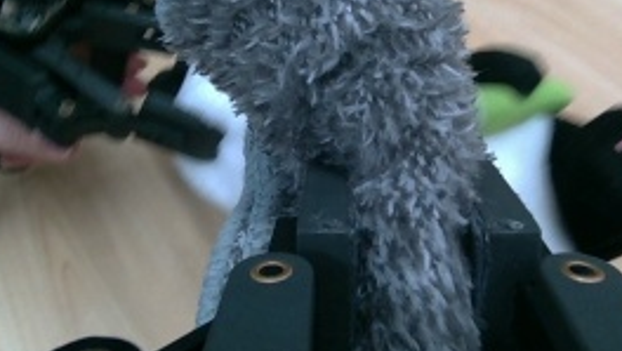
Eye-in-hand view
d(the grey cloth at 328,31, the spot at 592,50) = 31 centimeters.
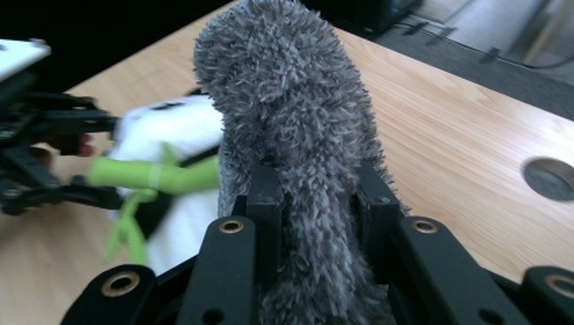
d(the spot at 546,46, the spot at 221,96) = 165 centimeters.
